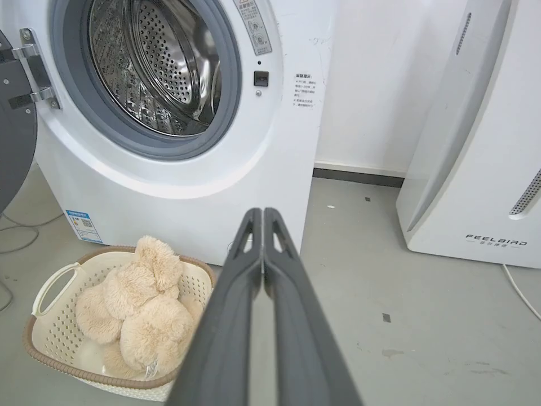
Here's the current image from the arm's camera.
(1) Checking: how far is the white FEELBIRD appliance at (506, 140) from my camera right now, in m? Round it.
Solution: 0.54
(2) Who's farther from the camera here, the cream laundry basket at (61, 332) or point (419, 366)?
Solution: point (419, 366)
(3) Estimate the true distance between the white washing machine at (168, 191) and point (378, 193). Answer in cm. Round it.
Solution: 75
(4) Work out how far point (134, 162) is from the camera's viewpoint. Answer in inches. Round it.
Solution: 22
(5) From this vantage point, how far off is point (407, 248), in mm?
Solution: 814
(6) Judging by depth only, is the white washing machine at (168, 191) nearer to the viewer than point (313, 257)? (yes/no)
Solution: Yes
